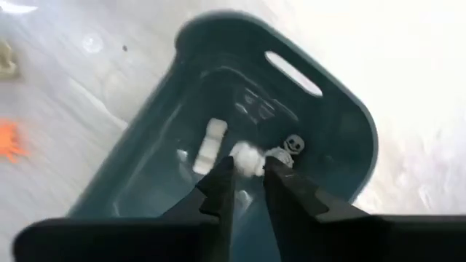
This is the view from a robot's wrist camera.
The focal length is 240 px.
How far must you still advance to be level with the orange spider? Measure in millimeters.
roughly 36 millimeters
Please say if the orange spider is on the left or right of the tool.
left
